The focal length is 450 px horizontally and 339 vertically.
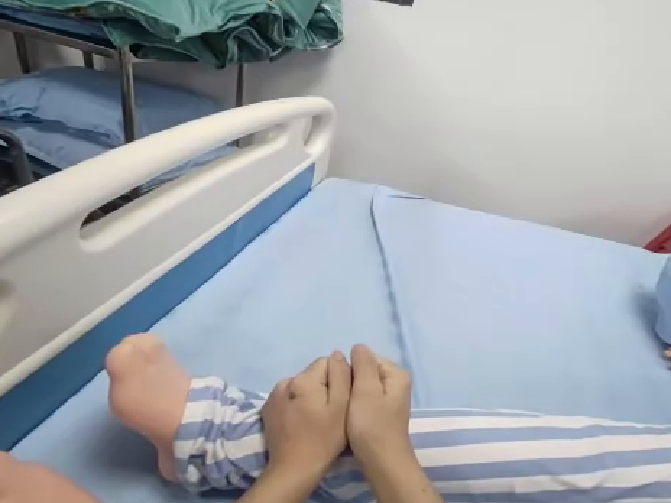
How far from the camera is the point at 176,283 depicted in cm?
55.5

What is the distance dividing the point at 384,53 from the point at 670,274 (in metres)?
1.030

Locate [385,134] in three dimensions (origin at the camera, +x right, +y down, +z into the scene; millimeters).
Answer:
(150, -464, 1281)

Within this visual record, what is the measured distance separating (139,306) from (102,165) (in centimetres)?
21.7

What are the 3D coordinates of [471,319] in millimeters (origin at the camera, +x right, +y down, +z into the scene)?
(201, 127, 658)

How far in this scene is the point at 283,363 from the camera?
564 millimetres

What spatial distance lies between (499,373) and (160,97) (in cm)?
138.7

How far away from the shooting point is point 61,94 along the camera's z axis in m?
1.304

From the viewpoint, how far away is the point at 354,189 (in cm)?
95.9

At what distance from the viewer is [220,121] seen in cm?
43.5

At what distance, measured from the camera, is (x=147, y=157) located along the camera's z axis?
36.7 centimetres

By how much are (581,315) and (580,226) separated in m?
0.783

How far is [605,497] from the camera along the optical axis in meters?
0.409

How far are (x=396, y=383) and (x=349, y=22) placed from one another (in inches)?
49.38

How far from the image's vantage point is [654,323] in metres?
0.720

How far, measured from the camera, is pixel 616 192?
128.2cm

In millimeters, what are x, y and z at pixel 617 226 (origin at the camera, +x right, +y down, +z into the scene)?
(908, -103, 1333)
